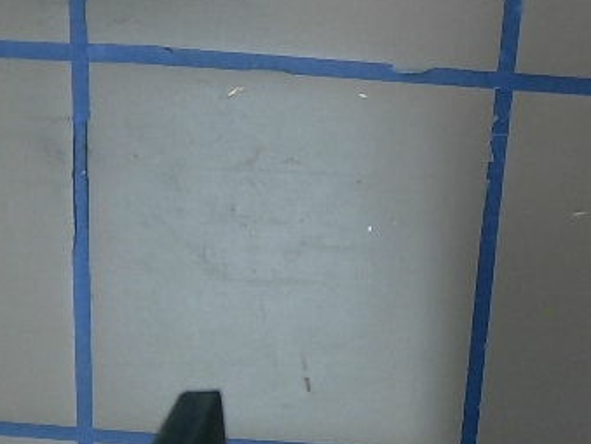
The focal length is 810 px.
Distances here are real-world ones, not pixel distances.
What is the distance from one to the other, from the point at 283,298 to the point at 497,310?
12.9cm

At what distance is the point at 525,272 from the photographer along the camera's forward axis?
18.40 inches

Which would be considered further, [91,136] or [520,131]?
[91,136]

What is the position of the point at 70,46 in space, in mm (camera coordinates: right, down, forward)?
(-127, -100, 478)

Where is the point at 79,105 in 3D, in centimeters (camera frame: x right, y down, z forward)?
(-12.3, -6.8, 48.4)

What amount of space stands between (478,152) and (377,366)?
0.144 m

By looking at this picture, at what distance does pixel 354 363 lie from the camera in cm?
49.3

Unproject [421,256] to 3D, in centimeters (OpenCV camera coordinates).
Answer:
(7.4, 2.1, 47.4)

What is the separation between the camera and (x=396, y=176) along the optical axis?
46.7cm

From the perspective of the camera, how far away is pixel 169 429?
0.412 feet

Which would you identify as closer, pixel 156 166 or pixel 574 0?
pixel 574 0

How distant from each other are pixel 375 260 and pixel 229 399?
5.00 inches

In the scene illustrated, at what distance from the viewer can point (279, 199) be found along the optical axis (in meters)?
0.480

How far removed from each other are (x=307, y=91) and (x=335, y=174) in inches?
2.00

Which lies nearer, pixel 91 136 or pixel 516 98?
pixel 516 98

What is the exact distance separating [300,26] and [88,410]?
270mm

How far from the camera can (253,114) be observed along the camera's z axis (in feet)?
1.547

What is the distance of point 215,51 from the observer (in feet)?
1.533

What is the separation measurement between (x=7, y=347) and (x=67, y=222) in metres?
0.089

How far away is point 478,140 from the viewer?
0.456 m

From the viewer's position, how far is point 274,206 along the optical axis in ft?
1.577
